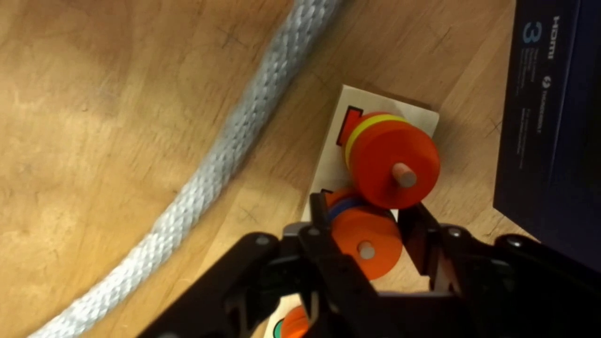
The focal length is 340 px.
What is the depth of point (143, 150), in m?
0.192
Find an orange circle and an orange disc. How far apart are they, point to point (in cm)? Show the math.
Orange circle: at (391, 143), depth: about 15.1 cm
Orange disc: at (366, 235), depth: about 16.2 cm
Offset across the image: about 4.3 cm
Depth offset = 16.2 - 15.1 = 1.1 cm
Straight-line distance = sqrt(offset across the image^2 + depth offset^2) = sqrt(4.3^2 + 1.1^2) = 4.4 cm
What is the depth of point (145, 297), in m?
0.223
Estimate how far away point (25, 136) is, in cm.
18.6
